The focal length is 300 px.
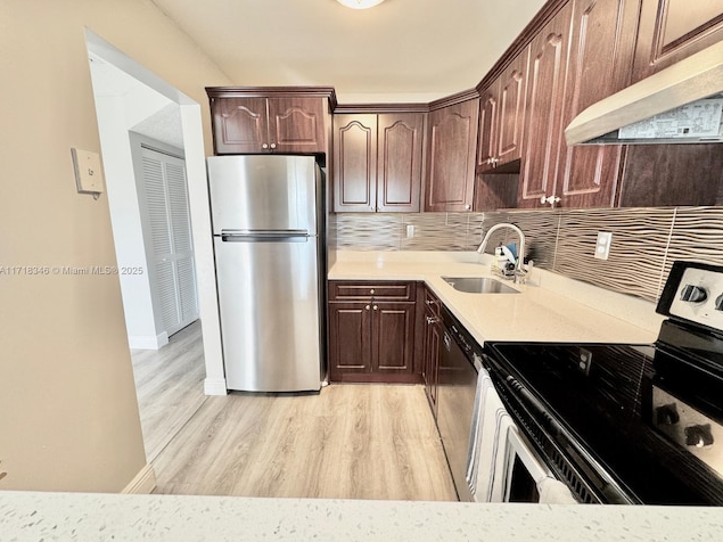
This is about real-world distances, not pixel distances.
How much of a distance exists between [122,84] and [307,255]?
91.9 inches

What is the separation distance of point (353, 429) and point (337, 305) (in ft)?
2.80

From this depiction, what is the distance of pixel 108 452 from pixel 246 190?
1.52m

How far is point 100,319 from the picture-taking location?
48.2 inches

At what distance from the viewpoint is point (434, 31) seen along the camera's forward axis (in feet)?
5.83

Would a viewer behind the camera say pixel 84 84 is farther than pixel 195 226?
No

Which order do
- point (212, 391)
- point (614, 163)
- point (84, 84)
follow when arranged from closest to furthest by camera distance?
point (614, 163) < point (84, 84) < point (212, 391)

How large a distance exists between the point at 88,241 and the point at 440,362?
5.86 ft

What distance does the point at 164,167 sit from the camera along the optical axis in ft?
10.6

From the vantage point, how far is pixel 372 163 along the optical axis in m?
2.44

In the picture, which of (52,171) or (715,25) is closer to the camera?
(715,25)

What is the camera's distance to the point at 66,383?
108 centimetres

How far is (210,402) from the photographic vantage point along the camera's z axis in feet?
7.21

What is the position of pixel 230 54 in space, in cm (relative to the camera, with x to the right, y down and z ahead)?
(-90, -148, 203)

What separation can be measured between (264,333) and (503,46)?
251 centimetres

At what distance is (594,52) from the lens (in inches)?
39.9

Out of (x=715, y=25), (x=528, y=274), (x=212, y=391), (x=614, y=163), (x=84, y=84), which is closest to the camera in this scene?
(x=715, y=25)

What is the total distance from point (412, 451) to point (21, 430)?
1.68 m

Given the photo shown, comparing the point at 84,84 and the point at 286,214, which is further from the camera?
the point at 286,214

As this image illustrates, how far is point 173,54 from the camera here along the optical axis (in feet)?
5.58

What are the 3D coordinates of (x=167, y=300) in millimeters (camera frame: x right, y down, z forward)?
(-2134, 321, 3277)

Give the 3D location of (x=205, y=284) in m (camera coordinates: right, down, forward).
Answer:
(-1.13, 0.10, 2.15)

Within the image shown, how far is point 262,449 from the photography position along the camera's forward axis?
5.76 feet
